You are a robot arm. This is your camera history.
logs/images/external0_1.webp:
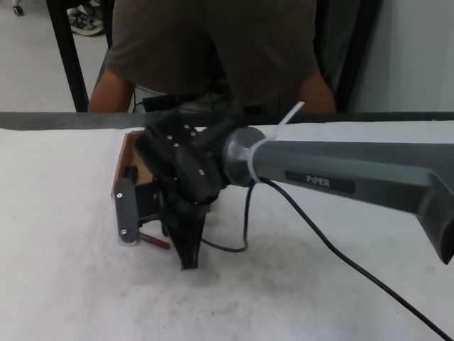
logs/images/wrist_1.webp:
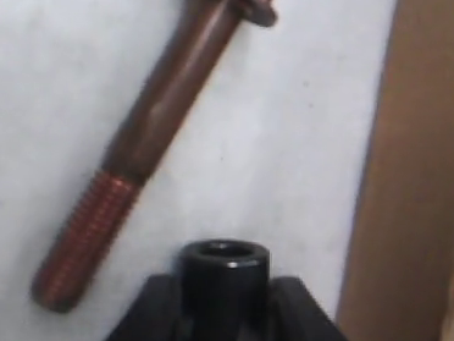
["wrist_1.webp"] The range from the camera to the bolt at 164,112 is 105 mm.
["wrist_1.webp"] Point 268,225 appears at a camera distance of 132 mm.
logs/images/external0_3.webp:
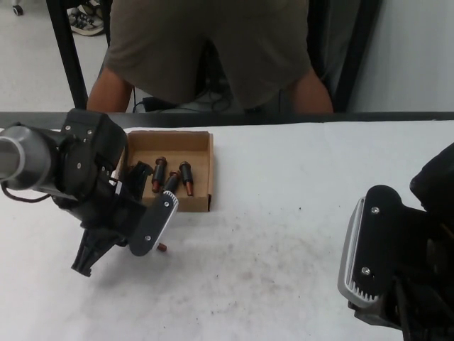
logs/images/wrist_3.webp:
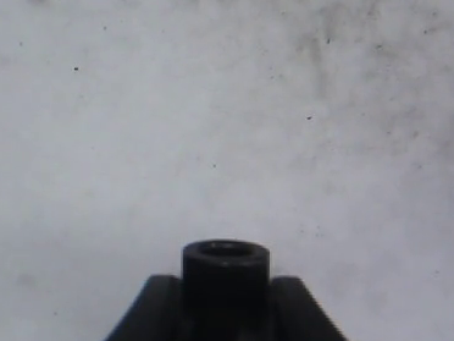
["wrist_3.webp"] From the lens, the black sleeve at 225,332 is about 107 mm away.
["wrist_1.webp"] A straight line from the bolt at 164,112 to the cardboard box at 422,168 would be 54 mm long.
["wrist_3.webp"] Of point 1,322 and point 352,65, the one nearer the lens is point 1,322.
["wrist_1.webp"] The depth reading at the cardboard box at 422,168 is 122 mm.
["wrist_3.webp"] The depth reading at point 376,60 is 294 mm.
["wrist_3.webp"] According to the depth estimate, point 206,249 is 118 mm from the camera.
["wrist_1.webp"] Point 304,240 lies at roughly 137 mm from the camera.
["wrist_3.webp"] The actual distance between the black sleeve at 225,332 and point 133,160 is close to 167 mm.
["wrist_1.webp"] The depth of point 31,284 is 112 mm.
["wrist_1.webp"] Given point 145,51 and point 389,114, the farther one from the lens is point 389,114.
